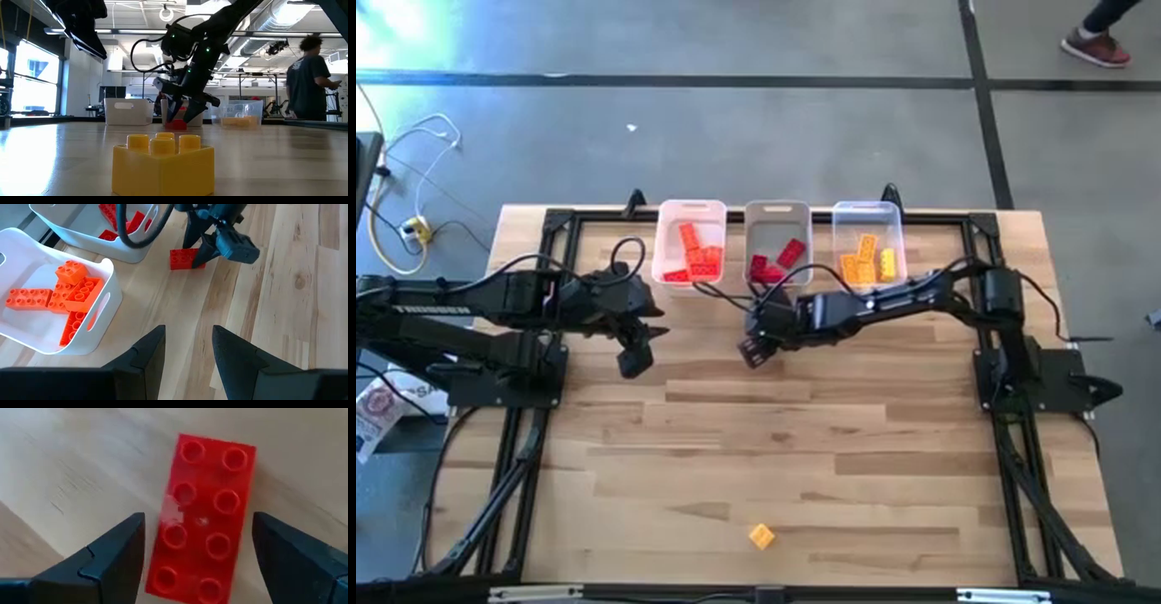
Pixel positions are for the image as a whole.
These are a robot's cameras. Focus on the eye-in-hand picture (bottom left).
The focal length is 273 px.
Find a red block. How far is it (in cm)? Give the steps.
Pixel: (202, 524)
Edge pixels: (185, 603), (216, 440)
Apparent size = sqrt((216 - 185)^2 + (603 - 440)^2) = 166 px
Actual size ≈ 6.3 cm
Distance from the camera = focal length * actual size / apparent size = 273 * 6.3 / 166 = 10.4 cm
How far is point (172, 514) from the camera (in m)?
0.11
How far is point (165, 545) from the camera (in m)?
0.10
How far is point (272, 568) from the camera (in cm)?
8.8
